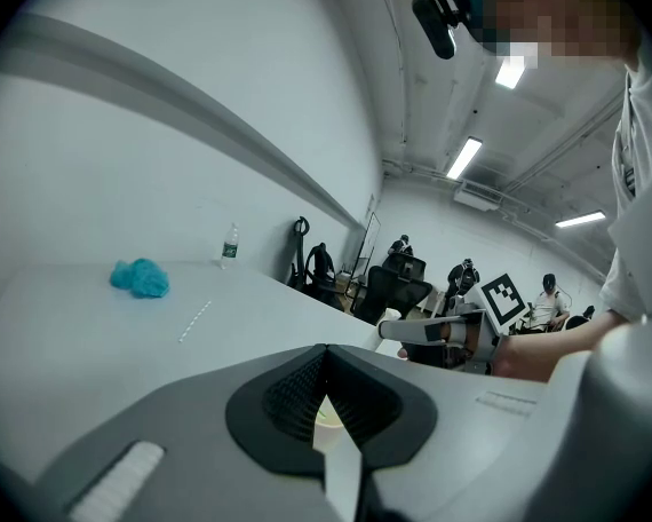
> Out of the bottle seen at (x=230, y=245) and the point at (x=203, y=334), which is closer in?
The point at (x=203, y=334) is closer to the camera.
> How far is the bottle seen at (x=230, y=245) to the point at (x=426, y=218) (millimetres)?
They're about 4634 millimetres apart.
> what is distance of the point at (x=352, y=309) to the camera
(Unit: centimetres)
Approximately 177.7 centimetres.
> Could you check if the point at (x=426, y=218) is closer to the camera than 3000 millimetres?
Nope
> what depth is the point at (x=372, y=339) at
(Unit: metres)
About 0.227 metres from the camera.
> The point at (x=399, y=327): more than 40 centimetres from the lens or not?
Nope
